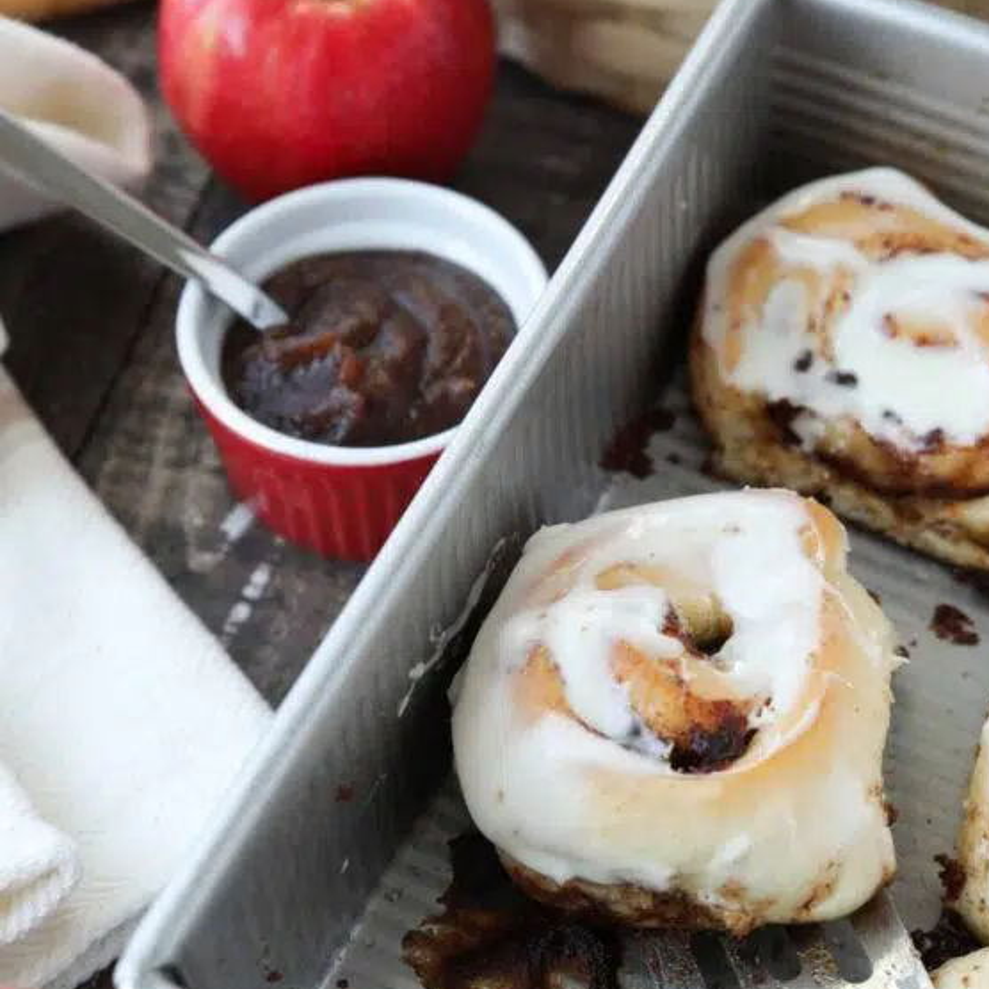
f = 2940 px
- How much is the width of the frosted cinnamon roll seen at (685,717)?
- approx. 0.096 m
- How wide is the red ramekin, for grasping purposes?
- approx. 0.091 m
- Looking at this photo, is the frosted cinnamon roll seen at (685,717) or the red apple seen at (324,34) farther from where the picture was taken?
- the red apple
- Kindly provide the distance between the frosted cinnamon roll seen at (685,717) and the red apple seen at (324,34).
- approx. 0.215 m
